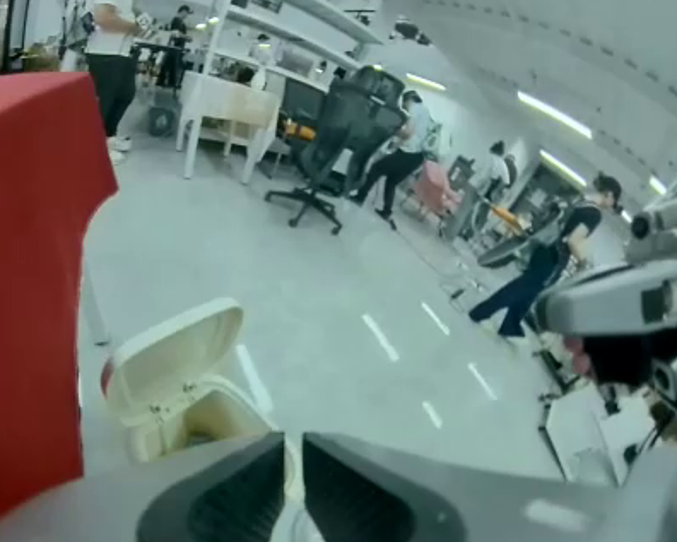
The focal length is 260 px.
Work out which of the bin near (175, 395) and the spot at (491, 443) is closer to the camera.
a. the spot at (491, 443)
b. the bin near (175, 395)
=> b
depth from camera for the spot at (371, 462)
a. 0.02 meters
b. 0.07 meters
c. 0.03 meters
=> b
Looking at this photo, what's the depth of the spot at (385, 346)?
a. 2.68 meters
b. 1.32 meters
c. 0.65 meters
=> b
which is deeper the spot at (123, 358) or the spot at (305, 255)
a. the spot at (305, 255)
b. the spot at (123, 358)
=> a
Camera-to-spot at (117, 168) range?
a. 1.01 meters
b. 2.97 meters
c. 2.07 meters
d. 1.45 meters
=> d
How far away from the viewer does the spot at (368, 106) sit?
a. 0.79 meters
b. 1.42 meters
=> b
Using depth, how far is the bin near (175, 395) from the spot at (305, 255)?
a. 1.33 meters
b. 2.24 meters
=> a
